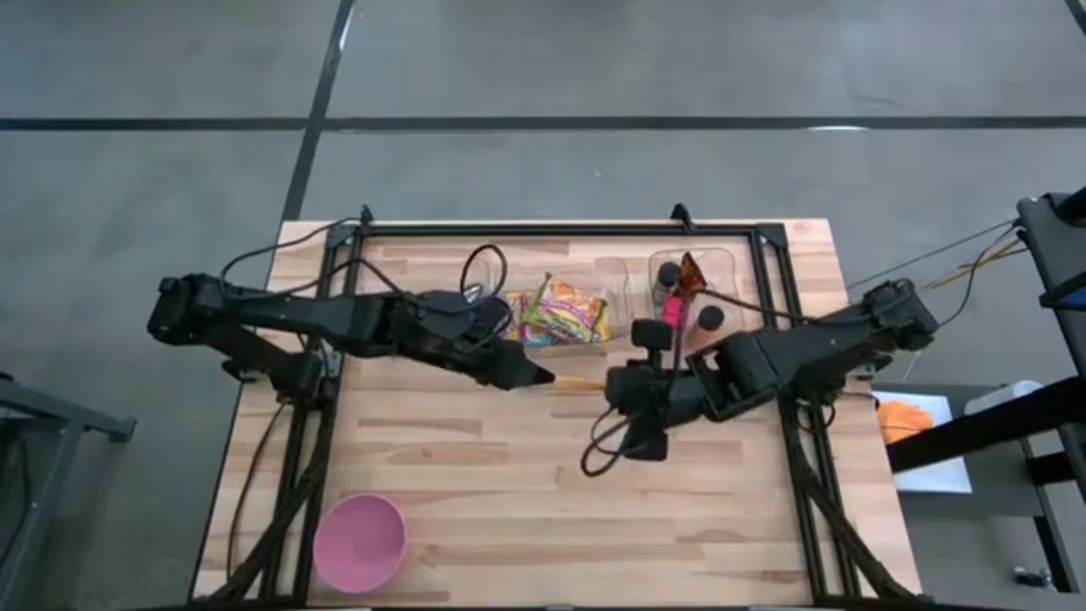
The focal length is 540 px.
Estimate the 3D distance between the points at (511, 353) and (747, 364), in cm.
26.7
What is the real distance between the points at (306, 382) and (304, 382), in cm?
0.6
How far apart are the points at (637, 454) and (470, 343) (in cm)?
25.7
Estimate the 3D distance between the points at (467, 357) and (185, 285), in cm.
37.2
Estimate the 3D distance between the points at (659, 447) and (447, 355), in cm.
30.3
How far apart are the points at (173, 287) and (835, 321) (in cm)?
80.5
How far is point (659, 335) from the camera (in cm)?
72.9
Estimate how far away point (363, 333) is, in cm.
65.0
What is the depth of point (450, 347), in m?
0.69
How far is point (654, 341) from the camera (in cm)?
72.2
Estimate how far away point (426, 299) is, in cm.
62.2
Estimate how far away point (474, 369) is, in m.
0.71
